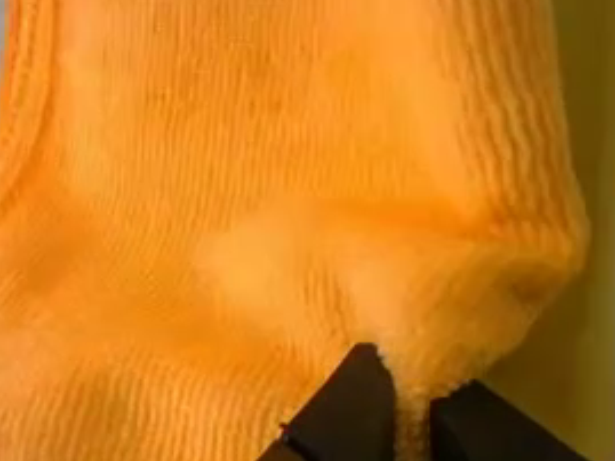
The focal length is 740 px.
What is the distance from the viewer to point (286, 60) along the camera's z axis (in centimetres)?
14.8

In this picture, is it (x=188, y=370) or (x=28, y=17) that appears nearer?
(x=188, y=370)

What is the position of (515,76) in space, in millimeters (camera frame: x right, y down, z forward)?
(30, -22, 105)

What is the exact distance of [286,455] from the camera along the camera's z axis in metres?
0.07

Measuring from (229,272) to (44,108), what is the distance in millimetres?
64

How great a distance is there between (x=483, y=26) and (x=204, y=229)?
0.234 ft

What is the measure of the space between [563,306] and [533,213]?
2.53 inches

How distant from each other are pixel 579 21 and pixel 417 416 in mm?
115

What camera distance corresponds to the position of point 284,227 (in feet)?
0.46

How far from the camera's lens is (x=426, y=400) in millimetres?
86

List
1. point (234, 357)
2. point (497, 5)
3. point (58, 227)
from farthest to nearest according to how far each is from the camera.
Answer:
point (58, 227) → point (234, 357) → point (497, 5)

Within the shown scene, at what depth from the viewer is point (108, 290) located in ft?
0.50

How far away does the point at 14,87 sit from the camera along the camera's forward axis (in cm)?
17.4

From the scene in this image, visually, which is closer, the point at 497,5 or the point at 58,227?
the point at 497,5

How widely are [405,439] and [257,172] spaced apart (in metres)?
0.07

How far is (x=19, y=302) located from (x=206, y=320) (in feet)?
0.14

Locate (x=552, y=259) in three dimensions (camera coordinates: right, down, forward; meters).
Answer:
(0.035, 0.004, 0.103)

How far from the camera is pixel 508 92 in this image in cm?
10.4

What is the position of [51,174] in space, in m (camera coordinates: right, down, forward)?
(-0.058, -0.013, 0.169)

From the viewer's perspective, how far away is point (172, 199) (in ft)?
0.51

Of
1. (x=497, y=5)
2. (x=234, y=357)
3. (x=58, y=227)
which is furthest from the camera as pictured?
(x=58, y=227)

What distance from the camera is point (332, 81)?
142 mm

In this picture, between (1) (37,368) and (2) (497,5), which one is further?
(1) (37,368)
